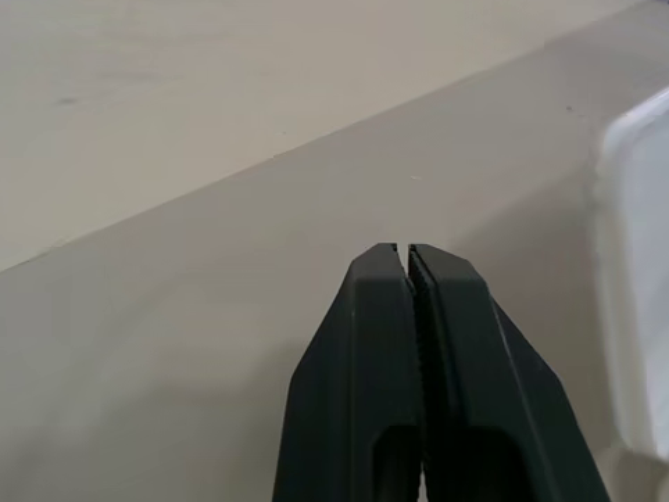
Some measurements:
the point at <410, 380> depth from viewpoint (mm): 63
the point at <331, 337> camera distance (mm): 72
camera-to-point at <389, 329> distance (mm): 69
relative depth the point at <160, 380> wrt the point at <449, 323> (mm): 103
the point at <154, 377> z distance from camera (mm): 174
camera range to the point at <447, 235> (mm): 237
